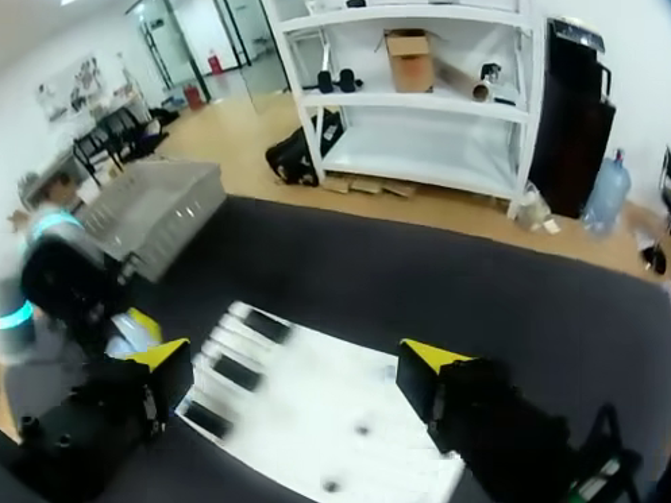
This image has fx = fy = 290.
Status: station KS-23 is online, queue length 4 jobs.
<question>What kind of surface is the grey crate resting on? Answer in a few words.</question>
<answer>A dark tabletop</answer>
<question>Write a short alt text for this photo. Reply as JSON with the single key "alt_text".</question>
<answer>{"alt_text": "Wide-angle view from a robot gripper over a dark table with a white panel and a grey crate, with white shelves behind"}</answer>
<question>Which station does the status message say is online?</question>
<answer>The status message says station KS-23 is online.</answer>
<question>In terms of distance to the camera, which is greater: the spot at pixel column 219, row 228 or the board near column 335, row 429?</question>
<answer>The spot at pixel column 219, row 228.</answer>
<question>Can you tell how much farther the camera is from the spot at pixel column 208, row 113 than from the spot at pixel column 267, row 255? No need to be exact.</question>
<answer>282 cm.</answer>
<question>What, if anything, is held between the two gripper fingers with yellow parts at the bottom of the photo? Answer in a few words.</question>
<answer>Nothing, they are apart</answer>
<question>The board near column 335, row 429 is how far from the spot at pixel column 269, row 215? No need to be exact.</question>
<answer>33 cm.</answer>
